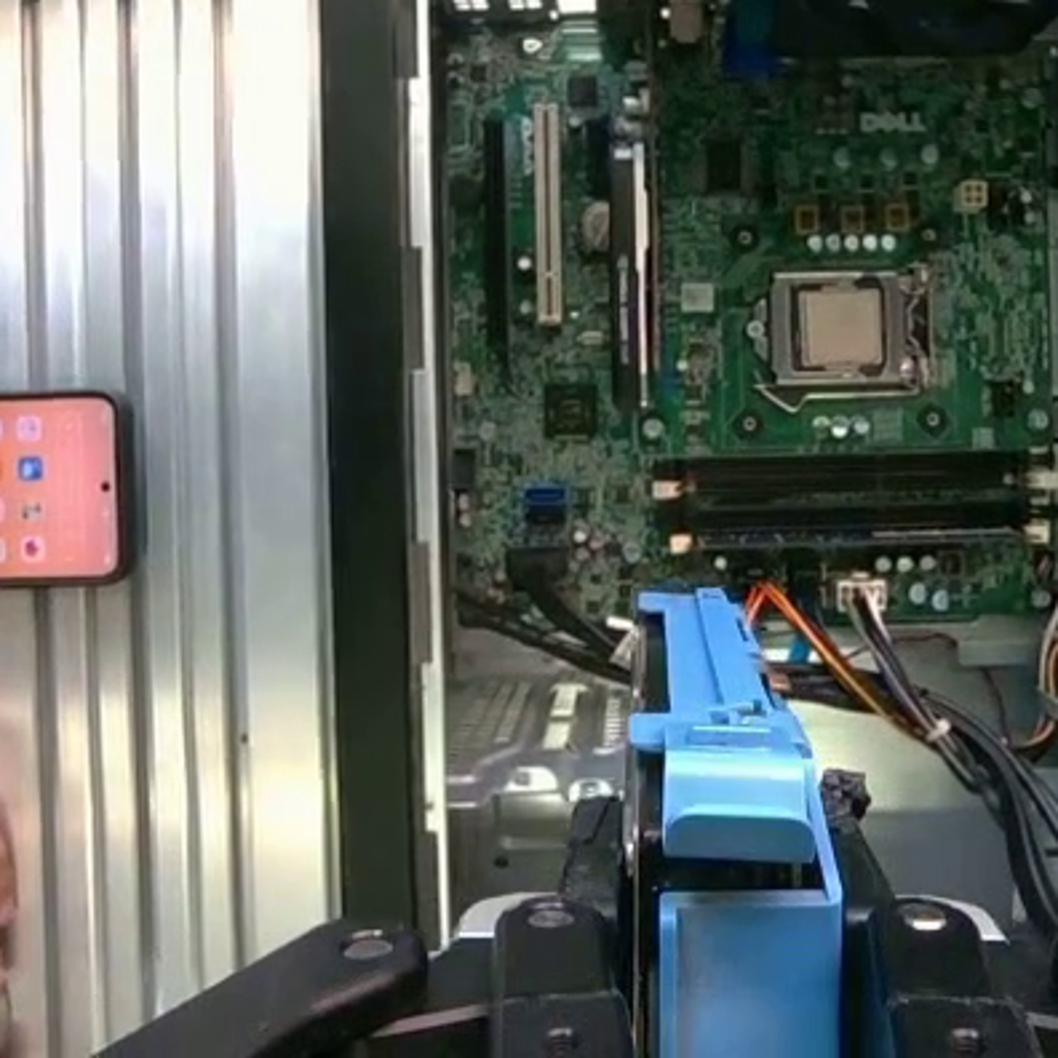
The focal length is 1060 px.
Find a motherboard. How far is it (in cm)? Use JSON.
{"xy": [749, 303], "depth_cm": 42.6}
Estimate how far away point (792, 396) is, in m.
0.425
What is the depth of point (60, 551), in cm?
42.5
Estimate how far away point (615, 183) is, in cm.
36.0
